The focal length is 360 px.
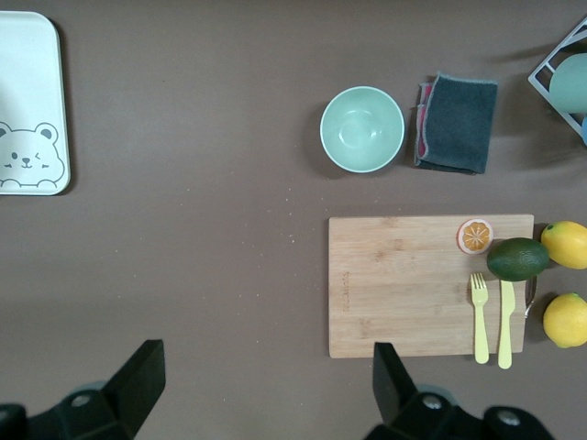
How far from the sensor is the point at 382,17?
0.531 metres

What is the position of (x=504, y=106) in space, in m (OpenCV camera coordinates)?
(0.328, -0.180, 0.551)

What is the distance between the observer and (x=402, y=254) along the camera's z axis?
0.568m

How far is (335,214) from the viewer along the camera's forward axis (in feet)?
1.881

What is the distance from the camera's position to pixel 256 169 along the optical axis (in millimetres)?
562

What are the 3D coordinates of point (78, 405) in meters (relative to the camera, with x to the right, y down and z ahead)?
(-0.063, 0.054, 0.102)

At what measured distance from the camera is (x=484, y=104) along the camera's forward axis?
53.5 centimetres

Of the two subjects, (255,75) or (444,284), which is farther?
(444,284)

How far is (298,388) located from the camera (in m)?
0.619

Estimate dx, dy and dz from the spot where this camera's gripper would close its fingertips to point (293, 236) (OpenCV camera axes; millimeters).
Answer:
(6, -36, 414)

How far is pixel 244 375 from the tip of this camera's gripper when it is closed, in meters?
0.503

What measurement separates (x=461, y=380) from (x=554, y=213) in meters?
0.325

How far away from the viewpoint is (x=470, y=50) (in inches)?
21.21

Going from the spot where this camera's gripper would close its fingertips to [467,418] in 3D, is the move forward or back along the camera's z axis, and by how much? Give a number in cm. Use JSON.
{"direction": "back", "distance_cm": 5.9}

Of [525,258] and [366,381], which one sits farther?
[366,381]

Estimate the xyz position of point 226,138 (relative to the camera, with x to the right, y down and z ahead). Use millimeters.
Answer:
(-109, -129, 555)

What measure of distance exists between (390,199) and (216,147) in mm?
288

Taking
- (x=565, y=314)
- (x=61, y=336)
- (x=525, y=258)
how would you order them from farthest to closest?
(x=61, y=336) > (x=565, y=314) > (x=525, y=258)

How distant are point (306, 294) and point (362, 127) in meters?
0.282

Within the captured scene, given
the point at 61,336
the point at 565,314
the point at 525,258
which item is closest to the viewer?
the point at 525,258

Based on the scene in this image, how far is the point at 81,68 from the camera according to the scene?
1.761ft

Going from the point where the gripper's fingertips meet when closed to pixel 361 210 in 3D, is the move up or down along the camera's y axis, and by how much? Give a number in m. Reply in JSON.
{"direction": "up", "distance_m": 0.078}

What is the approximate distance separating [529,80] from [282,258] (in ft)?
1.562

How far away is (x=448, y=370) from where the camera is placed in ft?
2.017

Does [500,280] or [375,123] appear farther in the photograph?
[500,280]

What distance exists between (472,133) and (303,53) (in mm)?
285

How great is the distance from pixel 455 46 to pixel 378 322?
1.477ft
